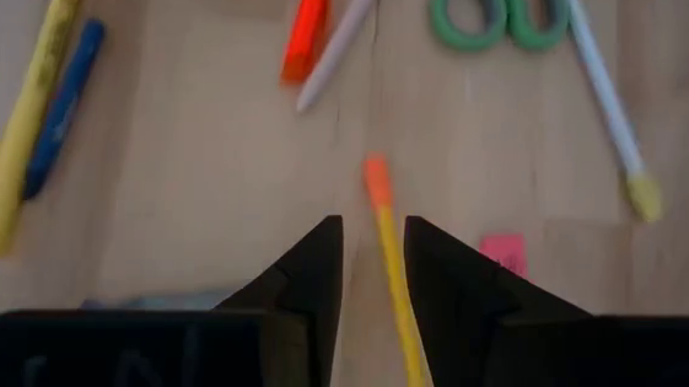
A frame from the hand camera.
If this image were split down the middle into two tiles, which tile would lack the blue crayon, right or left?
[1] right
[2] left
1
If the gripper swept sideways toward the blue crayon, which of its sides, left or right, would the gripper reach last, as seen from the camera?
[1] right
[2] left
2
